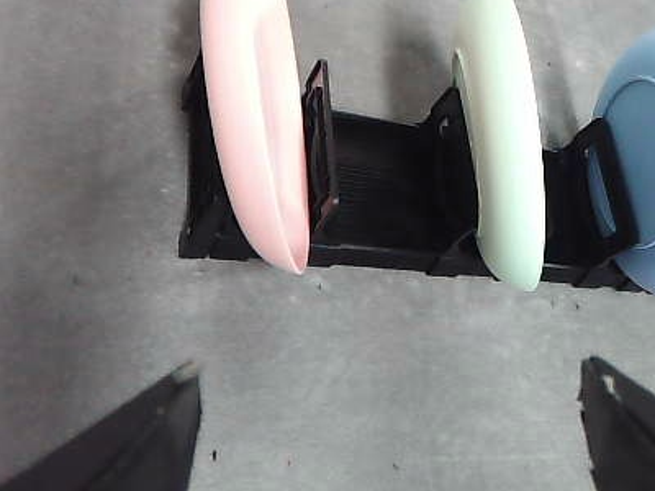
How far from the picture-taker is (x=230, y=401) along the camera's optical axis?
0.438 m

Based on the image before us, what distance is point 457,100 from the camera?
493 millimetres

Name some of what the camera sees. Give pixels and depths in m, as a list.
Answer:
- pink plate [252,82]: 0.320 m

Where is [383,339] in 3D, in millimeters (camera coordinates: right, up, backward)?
(37, -62, -490)

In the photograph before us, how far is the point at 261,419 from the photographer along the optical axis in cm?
44.0

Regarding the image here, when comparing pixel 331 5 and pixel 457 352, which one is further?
pixel 331 5

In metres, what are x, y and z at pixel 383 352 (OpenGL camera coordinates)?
(0.037, -0.070, -0.486)

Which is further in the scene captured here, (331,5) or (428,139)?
(331,5)

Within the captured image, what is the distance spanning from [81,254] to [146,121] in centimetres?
10.0

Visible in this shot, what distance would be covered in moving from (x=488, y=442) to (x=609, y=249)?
0.556 ft

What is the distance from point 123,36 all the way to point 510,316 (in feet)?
1.090

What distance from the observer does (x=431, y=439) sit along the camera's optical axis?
474 millimetres

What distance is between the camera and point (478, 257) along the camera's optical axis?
51.4cm

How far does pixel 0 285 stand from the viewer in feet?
1.362

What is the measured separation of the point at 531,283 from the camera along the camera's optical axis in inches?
16.67

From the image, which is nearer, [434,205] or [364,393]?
[364,393]

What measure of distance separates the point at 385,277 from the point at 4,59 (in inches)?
10.81

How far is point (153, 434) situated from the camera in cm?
10.5
